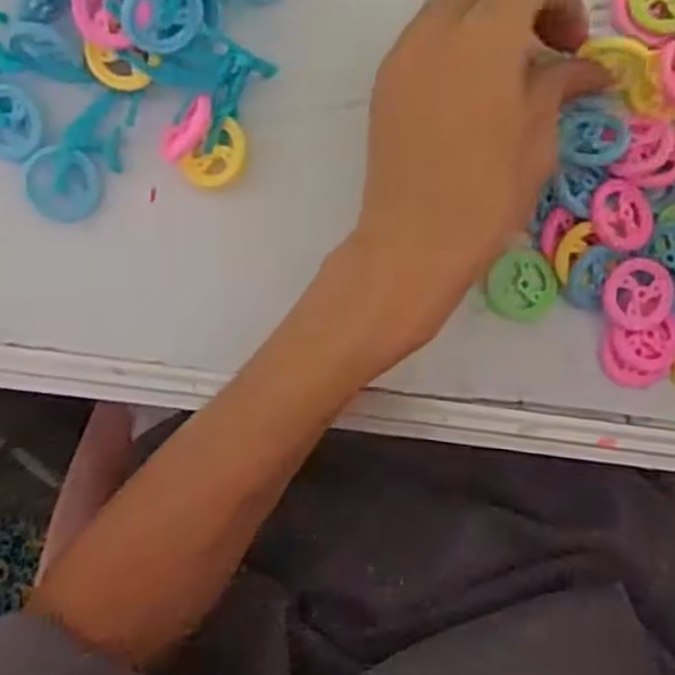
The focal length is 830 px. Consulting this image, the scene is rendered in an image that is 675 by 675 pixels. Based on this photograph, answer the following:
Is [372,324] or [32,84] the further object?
[32,84]

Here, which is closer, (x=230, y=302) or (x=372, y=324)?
(x=372, y=324)

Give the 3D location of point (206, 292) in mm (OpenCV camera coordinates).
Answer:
(-56, -19, 352)

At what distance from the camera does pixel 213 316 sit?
0.35 meters

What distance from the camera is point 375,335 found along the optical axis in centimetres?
28.9

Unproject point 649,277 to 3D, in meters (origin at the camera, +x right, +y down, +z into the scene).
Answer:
(0.128, -0.025, 0.337)

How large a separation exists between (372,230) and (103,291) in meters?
0.12

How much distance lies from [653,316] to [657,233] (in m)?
0.04

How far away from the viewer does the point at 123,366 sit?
1.159ft

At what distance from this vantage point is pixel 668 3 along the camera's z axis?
1.090 ft

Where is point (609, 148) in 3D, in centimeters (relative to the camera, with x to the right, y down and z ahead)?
(11.1, -7.8, 33.5)

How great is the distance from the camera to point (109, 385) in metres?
0.36

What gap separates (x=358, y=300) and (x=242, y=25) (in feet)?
0.41

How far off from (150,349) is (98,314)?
26mm

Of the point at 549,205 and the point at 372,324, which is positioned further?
the point at 549,205

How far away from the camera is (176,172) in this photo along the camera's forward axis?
344mm

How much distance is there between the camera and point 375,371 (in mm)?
292

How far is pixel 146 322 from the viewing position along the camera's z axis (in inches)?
13.88

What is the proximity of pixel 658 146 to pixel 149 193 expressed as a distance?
0.21m

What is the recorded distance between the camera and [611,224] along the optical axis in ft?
1.08

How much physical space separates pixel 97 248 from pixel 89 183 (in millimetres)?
27
